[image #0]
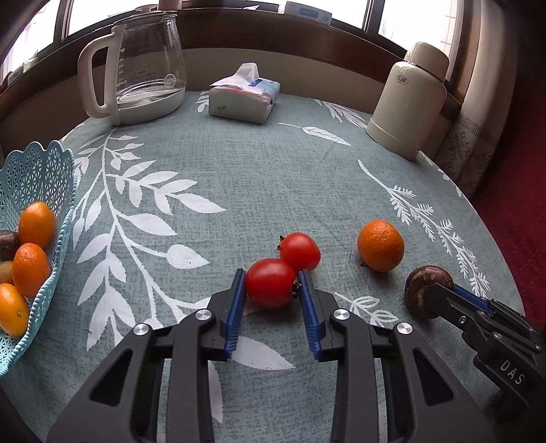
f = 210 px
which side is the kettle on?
left
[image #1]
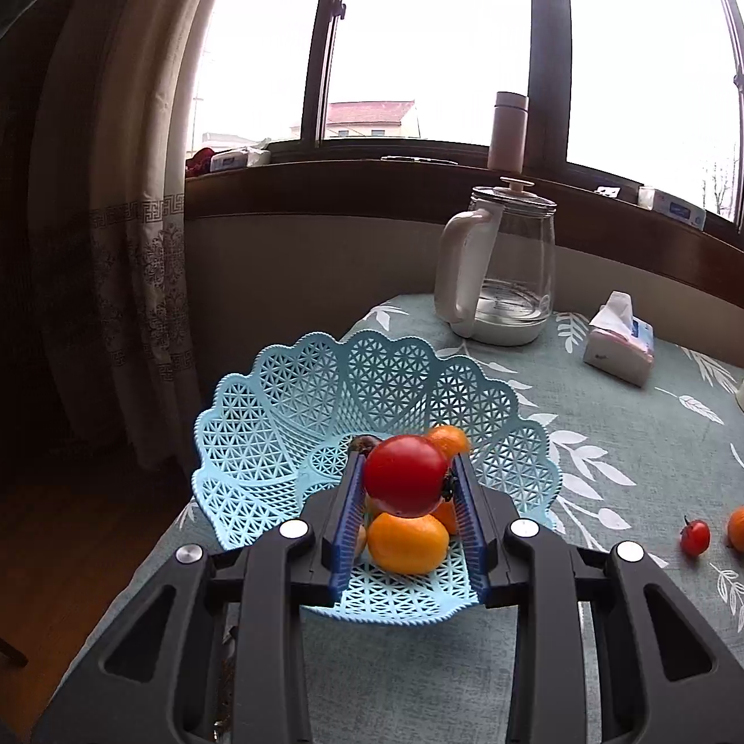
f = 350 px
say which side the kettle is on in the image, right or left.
right
